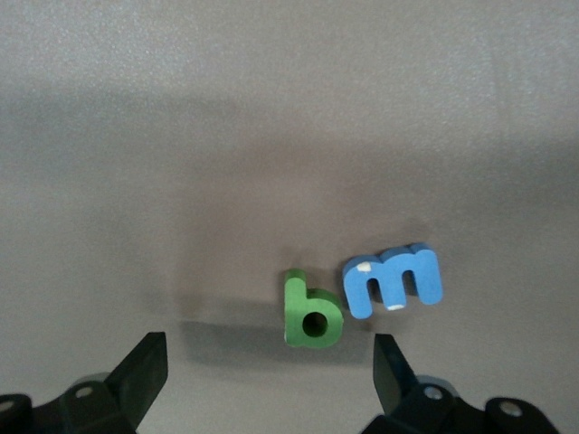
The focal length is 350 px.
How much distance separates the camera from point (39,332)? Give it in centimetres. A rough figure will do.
16 cm

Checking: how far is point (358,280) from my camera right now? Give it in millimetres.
135 mm

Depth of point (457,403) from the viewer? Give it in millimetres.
102 mm

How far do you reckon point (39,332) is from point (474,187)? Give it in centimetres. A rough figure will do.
20 cm

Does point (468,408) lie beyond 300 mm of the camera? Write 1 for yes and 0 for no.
0

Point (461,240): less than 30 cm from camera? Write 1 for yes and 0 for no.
1

